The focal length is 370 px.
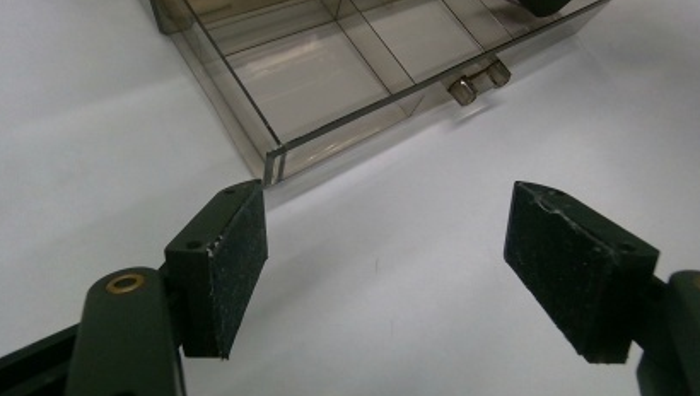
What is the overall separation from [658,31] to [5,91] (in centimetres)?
38.2

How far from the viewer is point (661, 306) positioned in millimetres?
63

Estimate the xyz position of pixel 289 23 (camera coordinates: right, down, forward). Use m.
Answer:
(-0.031, -0.088, 0.186)

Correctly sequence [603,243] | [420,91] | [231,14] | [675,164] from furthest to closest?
[675,164] → [231,14] → [420,91] → [603,243]

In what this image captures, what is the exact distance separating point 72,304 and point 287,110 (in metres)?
0.11

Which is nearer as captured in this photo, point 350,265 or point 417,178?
point 350,265

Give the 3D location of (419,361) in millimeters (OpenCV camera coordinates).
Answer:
(26, 60, 137)

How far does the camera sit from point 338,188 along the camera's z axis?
0.516 feet

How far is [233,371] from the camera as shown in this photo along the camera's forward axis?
4.80 inches

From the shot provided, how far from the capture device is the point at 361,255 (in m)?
0.15

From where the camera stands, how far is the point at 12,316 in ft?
0.38

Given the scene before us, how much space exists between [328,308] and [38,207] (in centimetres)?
10.8

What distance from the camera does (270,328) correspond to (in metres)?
0.13

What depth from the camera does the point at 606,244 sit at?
6.6 centimetres

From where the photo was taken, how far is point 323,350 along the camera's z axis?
13.1 centimetres

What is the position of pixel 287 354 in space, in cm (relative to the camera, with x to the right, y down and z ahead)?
(-2.2, 5.4, 12.7)

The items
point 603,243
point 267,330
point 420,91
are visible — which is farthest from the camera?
point 420,91

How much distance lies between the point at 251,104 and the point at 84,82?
78mm

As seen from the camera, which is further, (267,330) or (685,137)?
(685,137)

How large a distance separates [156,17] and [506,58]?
0.17 meters

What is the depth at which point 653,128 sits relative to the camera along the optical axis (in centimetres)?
22.1

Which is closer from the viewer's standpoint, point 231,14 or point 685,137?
point 231,14

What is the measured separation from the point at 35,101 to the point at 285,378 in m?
0.14
